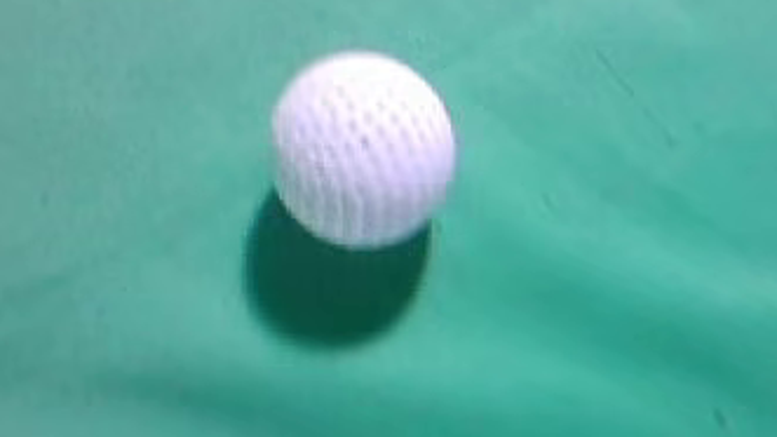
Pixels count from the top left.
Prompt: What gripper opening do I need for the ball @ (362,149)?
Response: 4 centimetres

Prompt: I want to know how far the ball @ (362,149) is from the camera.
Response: 23 centimetres

